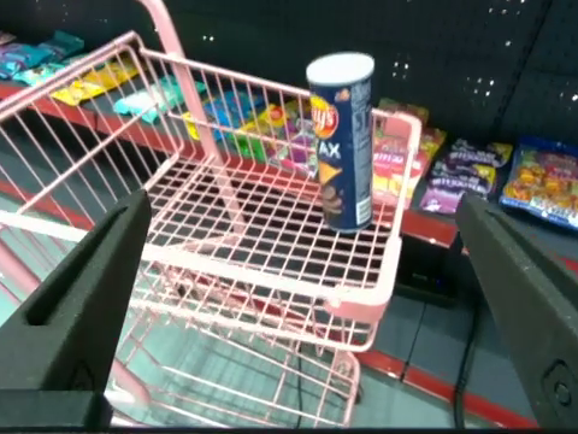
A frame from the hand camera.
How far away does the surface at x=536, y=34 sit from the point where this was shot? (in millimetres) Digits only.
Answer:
700
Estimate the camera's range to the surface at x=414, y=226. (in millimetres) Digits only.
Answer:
686
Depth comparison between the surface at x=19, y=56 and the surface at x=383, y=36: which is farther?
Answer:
surface at x=19, y=56
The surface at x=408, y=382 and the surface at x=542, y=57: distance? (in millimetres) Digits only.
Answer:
717
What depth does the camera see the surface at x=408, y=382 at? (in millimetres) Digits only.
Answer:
898
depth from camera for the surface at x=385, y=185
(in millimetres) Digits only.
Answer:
713
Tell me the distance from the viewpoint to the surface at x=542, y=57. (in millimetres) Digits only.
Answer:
718
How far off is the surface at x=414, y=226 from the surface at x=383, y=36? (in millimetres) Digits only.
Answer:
408
